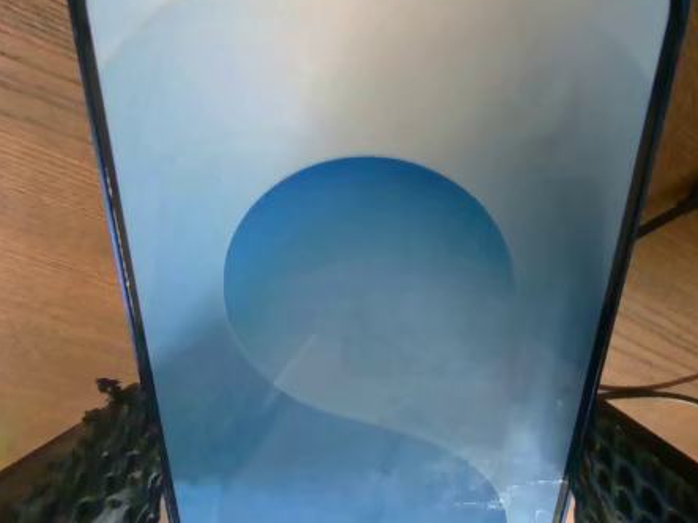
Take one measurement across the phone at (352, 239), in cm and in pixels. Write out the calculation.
Actual size ≈ 7.4 cm
Edges: (114, 239), (631, 239)
Size in the image = 631 - 114 = 517 px
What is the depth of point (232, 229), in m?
0.071
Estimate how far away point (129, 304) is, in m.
0.077
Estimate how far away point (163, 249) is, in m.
0.073
